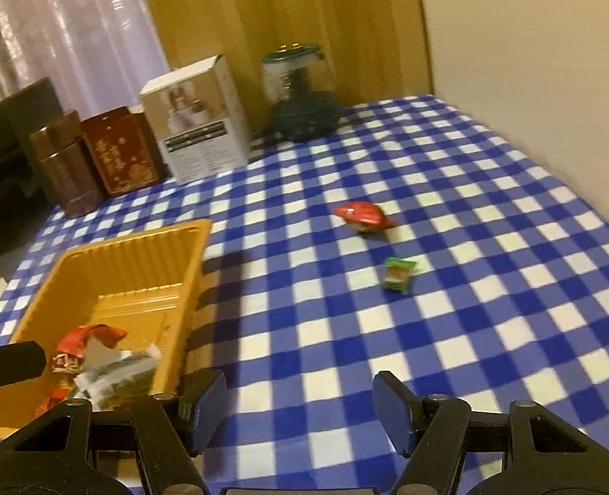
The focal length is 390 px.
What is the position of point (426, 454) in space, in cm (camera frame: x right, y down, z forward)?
(2.3, 3.8, 6.5)

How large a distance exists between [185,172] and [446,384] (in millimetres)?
557

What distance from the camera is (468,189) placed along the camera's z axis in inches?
18.50

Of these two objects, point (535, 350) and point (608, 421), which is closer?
point (608, 421)

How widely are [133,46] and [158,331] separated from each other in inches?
55.31

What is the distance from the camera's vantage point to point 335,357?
0.32 meters

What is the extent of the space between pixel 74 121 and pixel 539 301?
76.7 centimetres

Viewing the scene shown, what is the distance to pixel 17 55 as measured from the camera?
4.009 feet

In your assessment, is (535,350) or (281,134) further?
(281,134)

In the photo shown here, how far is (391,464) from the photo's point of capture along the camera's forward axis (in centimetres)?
23.1

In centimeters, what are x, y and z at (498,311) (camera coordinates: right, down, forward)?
(16.8, 5.2, 31.3)

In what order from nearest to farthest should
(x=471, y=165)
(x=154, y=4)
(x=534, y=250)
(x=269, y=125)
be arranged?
(x=534, y=250)
(x=471, y=165)
(x=154, y=4)
(x=269, y=125)

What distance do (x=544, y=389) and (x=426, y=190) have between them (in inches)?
11.97

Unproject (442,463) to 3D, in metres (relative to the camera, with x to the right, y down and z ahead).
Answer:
(0.025, 0.039, 0.062)

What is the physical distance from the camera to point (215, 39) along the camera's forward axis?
2.175ft

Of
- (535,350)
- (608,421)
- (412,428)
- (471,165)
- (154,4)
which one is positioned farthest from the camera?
(154,4)

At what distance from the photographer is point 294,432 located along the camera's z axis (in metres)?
0.27

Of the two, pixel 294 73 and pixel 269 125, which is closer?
pixel 294 73

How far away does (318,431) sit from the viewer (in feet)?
0.87

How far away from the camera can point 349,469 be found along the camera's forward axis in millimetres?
236

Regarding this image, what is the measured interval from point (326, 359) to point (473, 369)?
0.391 ft

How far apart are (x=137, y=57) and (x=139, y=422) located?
1649 mm

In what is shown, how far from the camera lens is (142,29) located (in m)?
1.29
